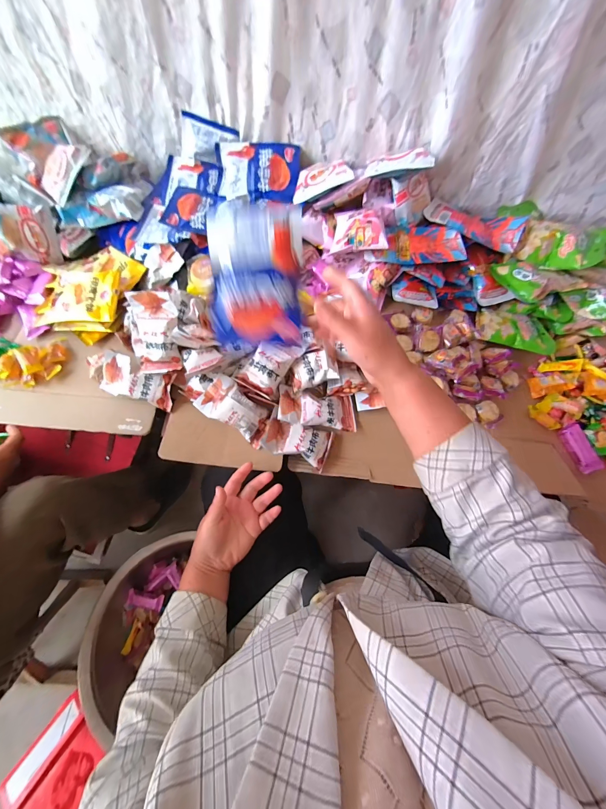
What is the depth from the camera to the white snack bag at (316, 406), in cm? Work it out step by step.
Edge pixels: (278, 404), (355, 417)
Physical span across the view ≈ 14.1 cm
Span in the image = √((355 - 278)² + (417 - 404)²) = 78 px
Focal length ≈ 290 px
Distance from the camera = focal length × physical span / span in the image = 290 × 14.1 / 78 = 52.4 cm
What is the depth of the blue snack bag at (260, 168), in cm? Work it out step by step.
Edge pixels: (222, 172), (299, 172)
Physical span across the view ≈ 16.2 cm
Span in the image = 299 - 222 = 77 px
Distance from the camera = focal length × physical span / span in the image = 290 × 16.2 / 77 = 61.0 cm
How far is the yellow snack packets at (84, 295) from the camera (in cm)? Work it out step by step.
Edge pixels: (46, 270), (146, 270)
Physical span across the view ≈ 20.2 cm
Span in the image = 146 - 46 = 100 px
Distance from the camera = focal length × physical span / span in the image = 290 × 20.2 / 100 = 58.6 cm
